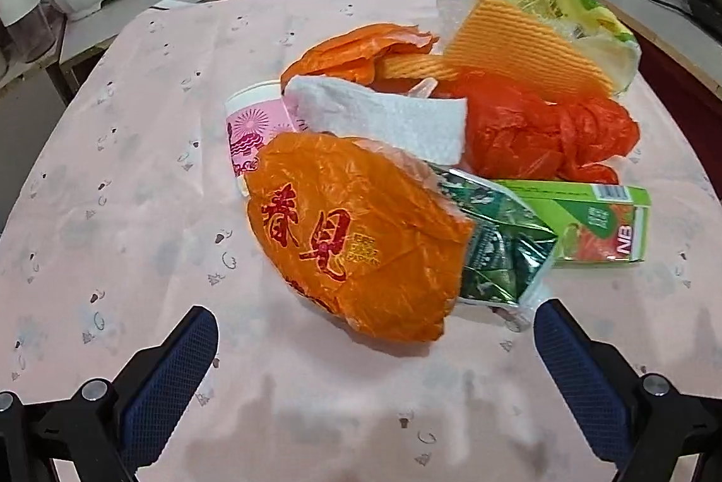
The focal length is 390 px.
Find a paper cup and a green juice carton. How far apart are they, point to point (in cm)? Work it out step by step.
Paper cup: at (244, 136), depth ≈ 25.8 cm
Green juice carton: at (597, 223), depth ≈ 22.2 cm
Offset in the image plane ≈ 24.3 cm
Depth offset = 25.8 - 22.2 = 3.6 cm
Distance = sqrt(offset in the image plane^2 + depth offset^2) = sqrt(24.3^2 + 3.6^2) = 24.6 cm
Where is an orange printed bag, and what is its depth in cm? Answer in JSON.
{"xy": [352, 242], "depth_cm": 18.4}
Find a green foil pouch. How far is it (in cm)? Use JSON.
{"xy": [497, 249], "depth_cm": 19.0}
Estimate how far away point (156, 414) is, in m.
0.068
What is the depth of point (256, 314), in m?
0.213
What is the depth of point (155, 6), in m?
0.473
